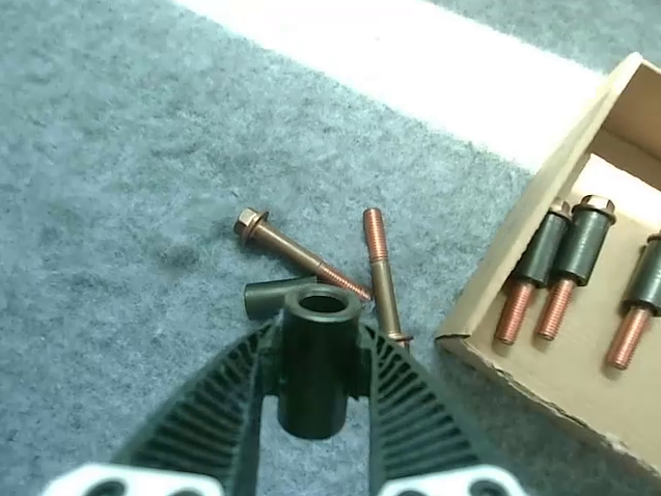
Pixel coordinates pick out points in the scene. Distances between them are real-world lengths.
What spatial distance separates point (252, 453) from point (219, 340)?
144 millimetres

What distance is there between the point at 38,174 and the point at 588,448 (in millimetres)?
304

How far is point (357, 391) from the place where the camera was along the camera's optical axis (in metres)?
0.12

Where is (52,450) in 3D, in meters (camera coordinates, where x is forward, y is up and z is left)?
(0.216, -0.093, 0.127)

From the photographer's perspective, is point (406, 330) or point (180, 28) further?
point (180, 28)

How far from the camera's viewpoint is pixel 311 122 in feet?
0.84

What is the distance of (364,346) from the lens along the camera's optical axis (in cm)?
11.6

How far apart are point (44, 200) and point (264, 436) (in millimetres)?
163

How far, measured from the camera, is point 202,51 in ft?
0.87

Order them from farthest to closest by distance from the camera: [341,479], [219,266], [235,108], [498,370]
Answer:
[235,108] → [219,266] → [341,479] → [498,370]

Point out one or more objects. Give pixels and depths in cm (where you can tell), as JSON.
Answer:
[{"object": "cardboard box", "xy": [517, 264]}, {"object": "grey carpet", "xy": [124, 155], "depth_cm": 25.0}, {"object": "black sleeve", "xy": [311, 378], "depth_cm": 11.5}]

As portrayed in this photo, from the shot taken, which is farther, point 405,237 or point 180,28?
point 180,28

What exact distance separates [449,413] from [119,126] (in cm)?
23.3

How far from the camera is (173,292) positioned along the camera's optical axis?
233 mm

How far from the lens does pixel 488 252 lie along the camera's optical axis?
231 mm

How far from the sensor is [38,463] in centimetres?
21.5

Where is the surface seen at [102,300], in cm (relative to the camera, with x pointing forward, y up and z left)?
(23.2, -2.6, 11.2)

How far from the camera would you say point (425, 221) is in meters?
0.24
